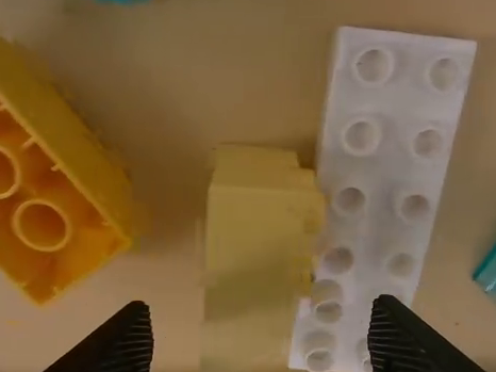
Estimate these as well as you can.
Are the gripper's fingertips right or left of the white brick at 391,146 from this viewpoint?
Left
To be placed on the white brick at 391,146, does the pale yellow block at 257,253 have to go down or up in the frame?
Up
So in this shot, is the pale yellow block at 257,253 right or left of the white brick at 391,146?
Left
